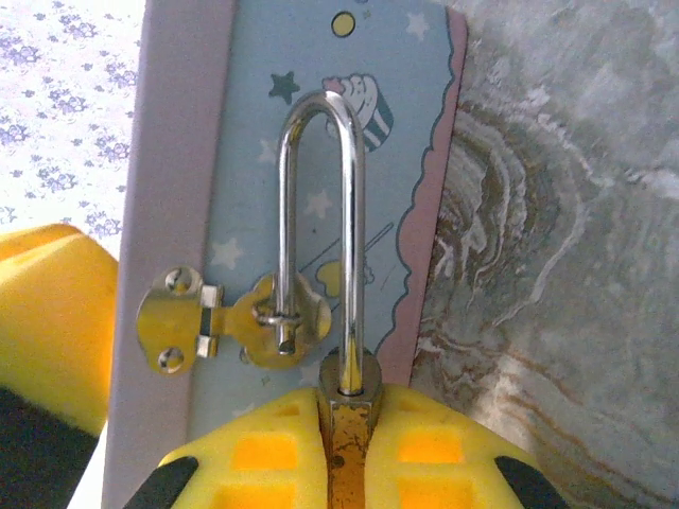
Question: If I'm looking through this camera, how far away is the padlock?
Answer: 2.9 inches

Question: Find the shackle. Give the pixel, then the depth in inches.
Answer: x=355, y=233, 2.8 inches

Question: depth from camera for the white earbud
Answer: can't see any white earbud

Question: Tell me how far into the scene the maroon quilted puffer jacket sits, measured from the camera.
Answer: maroon quilted puffer jacket not visible

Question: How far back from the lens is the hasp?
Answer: 3.3 inches

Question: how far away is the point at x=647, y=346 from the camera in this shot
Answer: 2.4 inches

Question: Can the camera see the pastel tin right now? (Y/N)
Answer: Y

